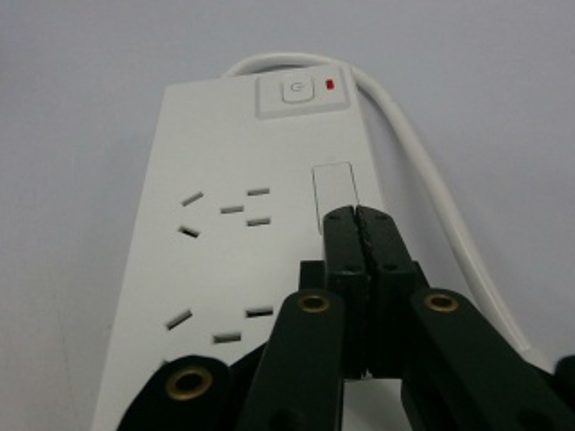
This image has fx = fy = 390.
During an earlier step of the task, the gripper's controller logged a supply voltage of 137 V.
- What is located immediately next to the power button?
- A small red indicator light.
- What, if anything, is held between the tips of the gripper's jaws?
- Nothing; the jaws are closed.
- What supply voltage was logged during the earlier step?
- 137 V
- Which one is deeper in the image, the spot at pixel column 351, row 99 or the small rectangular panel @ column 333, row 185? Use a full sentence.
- Of the small rectangular panel @ column 333, row 185 and the spot at pixel column 351, row 99, the one farther from the camera is the spot at pixel column 351, row 99.
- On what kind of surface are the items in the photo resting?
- They are resting on a plain, pale grey surface.
